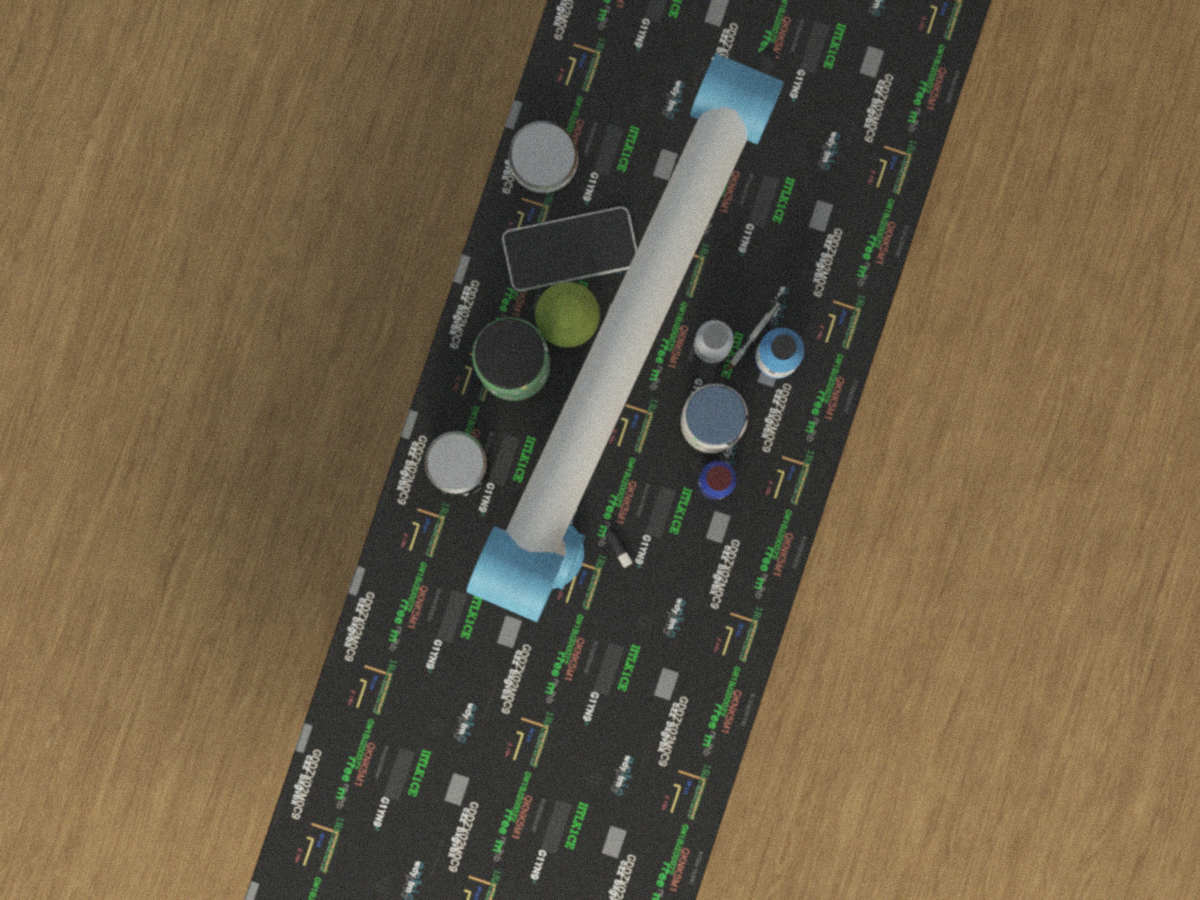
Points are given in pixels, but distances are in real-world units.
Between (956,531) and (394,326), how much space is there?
941mm

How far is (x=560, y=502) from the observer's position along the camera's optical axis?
2665 mm

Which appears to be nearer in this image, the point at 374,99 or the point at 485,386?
the point at 485,386

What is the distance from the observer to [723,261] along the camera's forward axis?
11.236 feet

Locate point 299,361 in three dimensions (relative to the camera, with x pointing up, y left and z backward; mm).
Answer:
(140, 474, -4369)

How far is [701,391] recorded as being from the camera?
3.29 metres

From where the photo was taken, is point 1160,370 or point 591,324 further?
point 1160,370

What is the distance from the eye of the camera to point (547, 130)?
339.9cm

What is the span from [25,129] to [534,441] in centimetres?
137.5

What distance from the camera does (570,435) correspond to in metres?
2.68

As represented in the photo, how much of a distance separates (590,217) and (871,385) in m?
1.06

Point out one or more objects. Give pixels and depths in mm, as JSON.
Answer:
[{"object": "plug", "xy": [618, 548], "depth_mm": 3393}, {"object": "bottle", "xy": [717, 480], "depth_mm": 3311}]

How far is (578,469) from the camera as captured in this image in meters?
2.67

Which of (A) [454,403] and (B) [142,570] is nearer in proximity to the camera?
(A) [454,403]

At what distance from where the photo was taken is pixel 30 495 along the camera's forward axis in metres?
4.36

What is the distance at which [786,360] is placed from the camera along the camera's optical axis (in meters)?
3.30

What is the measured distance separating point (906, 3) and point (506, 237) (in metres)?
0.58

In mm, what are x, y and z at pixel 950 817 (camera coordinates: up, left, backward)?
(-574, -547, -4327)
